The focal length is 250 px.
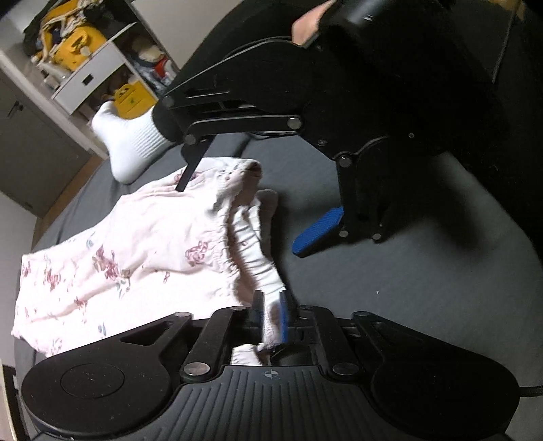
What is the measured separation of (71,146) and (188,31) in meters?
1.360

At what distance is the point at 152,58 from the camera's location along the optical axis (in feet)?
4.373

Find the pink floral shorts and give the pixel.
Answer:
[135, 251]

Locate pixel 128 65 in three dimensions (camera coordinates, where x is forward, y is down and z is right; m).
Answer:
(1.218, -1.134, -0.936)

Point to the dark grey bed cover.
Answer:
[424,288]

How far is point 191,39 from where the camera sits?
1.255 meters

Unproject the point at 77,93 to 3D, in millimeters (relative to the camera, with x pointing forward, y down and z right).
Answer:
(1102, -933, -1246)

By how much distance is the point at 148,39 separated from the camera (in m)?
1.205

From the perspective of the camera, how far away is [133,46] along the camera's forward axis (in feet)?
3.916

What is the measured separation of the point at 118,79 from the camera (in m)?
1.289

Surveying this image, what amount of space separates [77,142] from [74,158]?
15.9cm

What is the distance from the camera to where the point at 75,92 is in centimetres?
108.7

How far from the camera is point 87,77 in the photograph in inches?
42.37

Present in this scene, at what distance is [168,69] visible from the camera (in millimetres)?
1395
